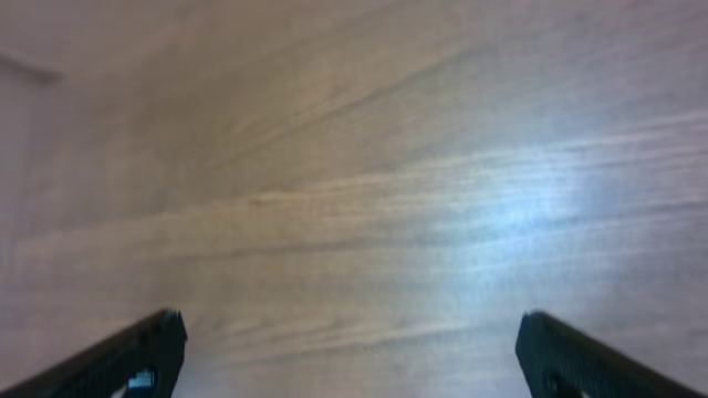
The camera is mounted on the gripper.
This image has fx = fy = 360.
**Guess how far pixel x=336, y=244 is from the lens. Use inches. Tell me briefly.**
Along the camera's viewing axis, pixel x=336, y=244 is 16.5in out.

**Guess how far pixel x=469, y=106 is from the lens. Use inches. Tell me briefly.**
Along the camera's viewing axis, pixel x=469, y=106 is 14.8in out.

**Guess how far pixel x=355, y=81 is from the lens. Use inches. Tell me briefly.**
Along the camera's viewing axis, pixel x=355, y=81 is 17.6in out.

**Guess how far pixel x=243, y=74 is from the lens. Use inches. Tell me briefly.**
Along the camera's viewing axis, pixel x=243, y=74 is 21.5in out.

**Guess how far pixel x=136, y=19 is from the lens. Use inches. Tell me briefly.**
Along the camera's viewing axis, pixel x=136, y=19 is 26.8in out.

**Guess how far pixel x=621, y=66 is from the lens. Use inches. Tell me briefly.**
Along the camera's viewing axis, pixel x=621, y=66 is 12.5in out.

